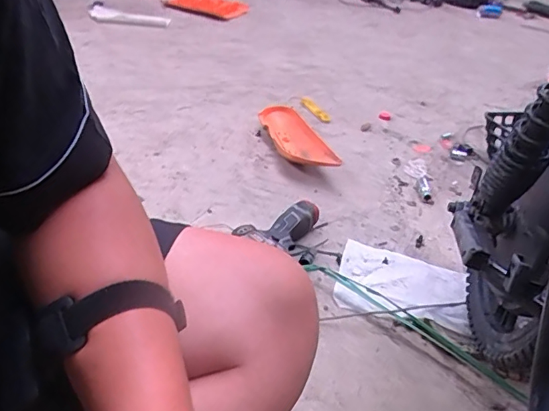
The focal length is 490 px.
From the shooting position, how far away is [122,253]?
1.086 ft

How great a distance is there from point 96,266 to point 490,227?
45.6cm

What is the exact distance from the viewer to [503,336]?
0.63m

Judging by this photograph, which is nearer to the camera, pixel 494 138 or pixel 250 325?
pixel 250 325

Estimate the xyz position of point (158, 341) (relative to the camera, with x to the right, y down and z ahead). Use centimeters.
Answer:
(-7.3, 8.5, 30.8)

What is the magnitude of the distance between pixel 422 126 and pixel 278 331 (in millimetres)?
1092

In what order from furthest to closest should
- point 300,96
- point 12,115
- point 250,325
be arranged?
point 300,96
point 250,325
point 12,115

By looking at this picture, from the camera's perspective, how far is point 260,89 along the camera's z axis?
1.45 m

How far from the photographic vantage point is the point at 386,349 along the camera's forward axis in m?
0.74

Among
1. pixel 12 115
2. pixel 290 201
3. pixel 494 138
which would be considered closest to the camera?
pixel 12 115

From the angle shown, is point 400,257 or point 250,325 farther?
point 400,257

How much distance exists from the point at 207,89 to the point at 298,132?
1.209 feet

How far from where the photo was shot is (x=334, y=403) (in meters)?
0.65

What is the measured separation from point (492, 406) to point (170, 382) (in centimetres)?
56.8

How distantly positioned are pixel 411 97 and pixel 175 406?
4.455ft

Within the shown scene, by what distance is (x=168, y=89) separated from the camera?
1.40 m

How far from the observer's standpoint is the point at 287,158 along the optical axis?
1.11 meters

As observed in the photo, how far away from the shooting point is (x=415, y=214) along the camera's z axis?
3.382 feet

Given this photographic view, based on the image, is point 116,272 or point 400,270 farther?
point 400,270

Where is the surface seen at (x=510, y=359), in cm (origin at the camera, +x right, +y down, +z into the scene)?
(28.6, 18.7, 59.6)

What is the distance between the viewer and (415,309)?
30.23 inches

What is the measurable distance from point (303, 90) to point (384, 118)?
0.865 ft

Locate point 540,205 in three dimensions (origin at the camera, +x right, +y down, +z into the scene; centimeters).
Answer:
(33.1, 0.0, 61.2)
